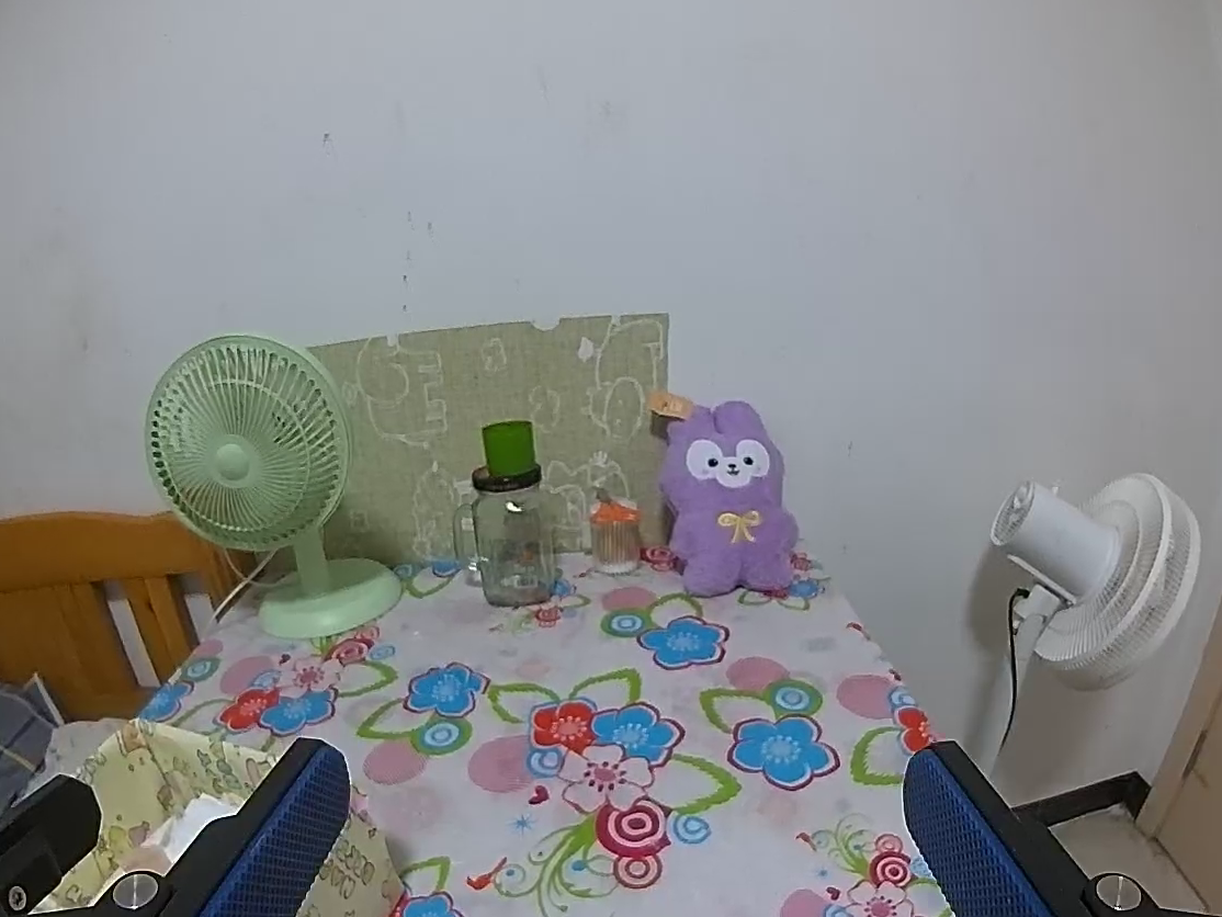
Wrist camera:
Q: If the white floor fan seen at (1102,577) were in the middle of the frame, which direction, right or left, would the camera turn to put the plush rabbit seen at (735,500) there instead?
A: left
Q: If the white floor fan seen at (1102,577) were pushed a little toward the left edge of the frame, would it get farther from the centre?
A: no
